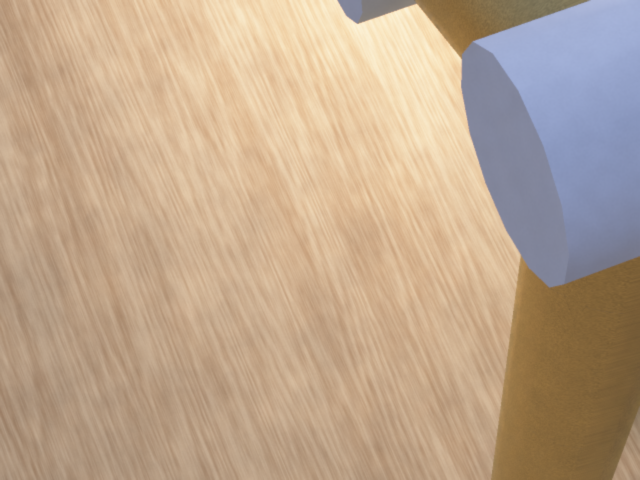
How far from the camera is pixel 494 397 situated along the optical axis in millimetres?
1096

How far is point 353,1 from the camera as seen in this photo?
53.9 cm

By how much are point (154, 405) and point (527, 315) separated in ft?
2.00

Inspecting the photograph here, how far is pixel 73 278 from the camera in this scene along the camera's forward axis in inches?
44.32

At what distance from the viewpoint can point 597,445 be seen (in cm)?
61.0

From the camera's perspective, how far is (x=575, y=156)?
390 mm

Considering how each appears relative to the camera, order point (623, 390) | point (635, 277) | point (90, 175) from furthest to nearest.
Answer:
1. point (90, 175)
2. point (623, 390)
3. point (635, 277)

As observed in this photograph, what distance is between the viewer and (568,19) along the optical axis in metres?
0.41

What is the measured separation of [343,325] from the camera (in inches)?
43.85

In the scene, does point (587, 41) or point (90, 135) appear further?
point (90, 135)

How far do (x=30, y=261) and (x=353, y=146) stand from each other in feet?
0.93

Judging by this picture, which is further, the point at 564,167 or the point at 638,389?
the point at 638,389

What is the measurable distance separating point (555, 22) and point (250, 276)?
729 mm

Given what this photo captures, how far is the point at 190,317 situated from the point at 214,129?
0.537 ft

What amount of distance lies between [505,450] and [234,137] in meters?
0.55

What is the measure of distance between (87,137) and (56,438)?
0.832 ft

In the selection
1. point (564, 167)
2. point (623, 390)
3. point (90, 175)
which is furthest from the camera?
point (90, 175)

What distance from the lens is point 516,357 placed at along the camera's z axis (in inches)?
22.62

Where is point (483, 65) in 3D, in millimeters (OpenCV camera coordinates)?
(49, -53, 419)

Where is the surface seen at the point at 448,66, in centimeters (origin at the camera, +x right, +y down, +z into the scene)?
(11.0, -14.8, 118.3)

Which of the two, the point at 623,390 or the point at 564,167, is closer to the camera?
the point at 564,167

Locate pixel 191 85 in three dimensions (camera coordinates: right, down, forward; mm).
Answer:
(-109, -131, 1178)

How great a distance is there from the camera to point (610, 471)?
0.67m
